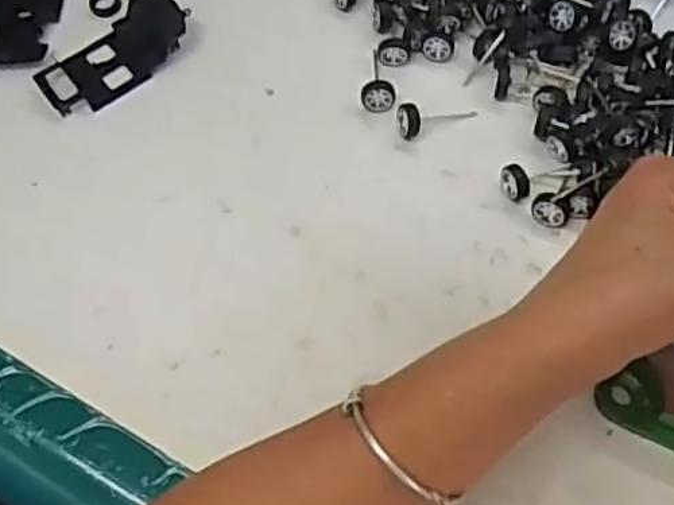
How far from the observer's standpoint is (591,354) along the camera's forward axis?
30.4 centimetres

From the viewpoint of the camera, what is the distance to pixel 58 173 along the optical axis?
45.8 centimetres

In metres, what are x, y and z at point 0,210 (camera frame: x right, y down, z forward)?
(-0.190, -0.025, 0.445)

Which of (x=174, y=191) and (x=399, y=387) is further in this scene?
(x=174, y=191)

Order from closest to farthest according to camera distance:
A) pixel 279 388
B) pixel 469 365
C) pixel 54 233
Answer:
pixel 469 365, pixel 279 388, pixel 54 233

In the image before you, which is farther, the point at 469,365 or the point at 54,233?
the point at 54,233

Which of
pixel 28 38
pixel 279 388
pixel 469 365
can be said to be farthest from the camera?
pixel 28 38

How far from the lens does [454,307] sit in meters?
0.411

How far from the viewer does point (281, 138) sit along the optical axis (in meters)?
0.458

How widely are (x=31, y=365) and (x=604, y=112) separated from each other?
328 millimetres

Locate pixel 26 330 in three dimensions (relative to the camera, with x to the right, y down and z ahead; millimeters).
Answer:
(-160, 39, 411)

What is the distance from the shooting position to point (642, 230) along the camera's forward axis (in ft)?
0.990

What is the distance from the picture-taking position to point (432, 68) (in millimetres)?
471

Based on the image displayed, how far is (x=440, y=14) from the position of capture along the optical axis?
0.465 meters

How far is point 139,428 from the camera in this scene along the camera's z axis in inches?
15.28

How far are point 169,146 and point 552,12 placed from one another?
24.0cm

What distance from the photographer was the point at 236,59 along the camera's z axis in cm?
48.7

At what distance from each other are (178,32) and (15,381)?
0.725ft

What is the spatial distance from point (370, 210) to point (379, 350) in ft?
0.254

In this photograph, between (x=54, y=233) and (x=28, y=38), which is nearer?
(x=54, y=233)

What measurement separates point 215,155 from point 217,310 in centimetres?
9.5

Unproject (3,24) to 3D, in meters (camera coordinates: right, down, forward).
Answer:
(-0.213, -0.146, 0.494)

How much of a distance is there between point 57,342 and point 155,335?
0.049 meters
